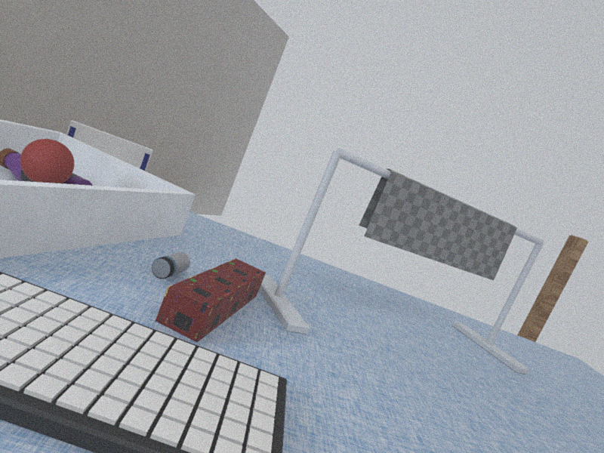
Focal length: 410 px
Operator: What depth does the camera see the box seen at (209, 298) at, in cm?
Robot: Close to 39.7 centimetres.
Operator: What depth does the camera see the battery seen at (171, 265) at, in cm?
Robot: Close to 48.7 centimetres.
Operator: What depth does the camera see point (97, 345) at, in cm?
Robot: Close to 29.5 centimetres.
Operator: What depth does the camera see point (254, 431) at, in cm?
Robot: Close to 27.3 centimetres.
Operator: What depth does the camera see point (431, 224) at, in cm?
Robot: Close to 61.8 centimetres.
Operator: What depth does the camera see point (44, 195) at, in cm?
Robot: Close to 40.8 centimetres.
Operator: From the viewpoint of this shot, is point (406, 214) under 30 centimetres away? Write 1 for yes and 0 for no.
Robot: 0
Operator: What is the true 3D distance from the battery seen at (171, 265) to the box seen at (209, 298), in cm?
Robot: My estimate is 11.5 centimetres.
